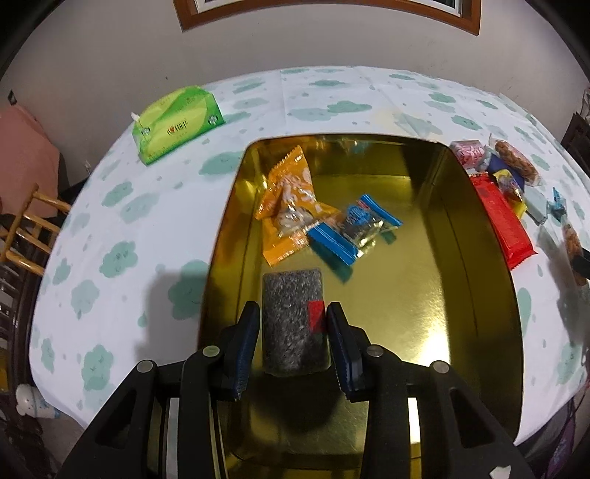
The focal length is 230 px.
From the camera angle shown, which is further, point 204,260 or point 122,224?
point 122,224

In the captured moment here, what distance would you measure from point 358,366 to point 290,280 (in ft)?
0.228

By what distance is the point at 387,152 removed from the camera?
0.566 feet

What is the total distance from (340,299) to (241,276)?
70 millimetres

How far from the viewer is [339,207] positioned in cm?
18.6

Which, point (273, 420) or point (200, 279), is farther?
point (200, 279)

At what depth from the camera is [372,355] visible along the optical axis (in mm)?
73

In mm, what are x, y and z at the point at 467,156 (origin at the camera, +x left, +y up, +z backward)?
(-189, 102, -177)

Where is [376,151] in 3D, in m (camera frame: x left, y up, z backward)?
(-0.072, 0.085, -0.173)

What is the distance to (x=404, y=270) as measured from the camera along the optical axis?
0.154 metres

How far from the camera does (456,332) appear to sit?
0.124m

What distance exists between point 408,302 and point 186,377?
0.466 feet

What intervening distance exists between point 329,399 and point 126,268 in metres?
0.218

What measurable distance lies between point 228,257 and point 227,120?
27.1 centimetres

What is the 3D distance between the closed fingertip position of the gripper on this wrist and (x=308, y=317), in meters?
0.014

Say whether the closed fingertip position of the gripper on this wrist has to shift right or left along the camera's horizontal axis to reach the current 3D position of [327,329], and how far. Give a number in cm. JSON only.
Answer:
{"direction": "right", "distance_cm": 1.8}

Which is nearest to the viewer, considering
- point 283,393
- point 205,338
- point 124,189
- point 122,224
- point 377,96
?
point 205,338

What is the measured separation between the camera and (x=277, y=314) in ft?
0.399

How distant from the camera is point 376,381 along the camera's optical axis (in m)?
0.062

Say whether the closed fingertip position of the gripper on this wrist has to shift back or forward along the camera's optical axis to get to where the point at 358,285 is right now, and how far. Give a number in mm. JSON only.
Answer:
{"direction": "forward", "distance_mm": 22}

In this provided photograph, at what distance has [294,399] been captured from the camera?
120 millimetres

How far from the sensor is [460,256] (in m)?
0.151

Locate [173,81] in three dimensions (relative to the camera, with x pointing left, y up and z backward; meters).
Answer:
(0.670, 0.944, -0.869)

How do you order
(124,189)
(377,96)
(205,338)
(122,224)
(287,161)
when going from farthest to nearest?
(377,96) > (124,189) > (122,224) > (287,161) > (205,338)

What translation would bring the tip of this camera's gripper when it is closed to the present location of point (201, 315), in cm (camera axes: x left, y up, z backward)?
(4.5, 0.3, 2.9)

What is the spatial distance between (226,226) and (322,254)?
0.073 metres

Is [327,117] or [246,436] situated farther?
[327,117]
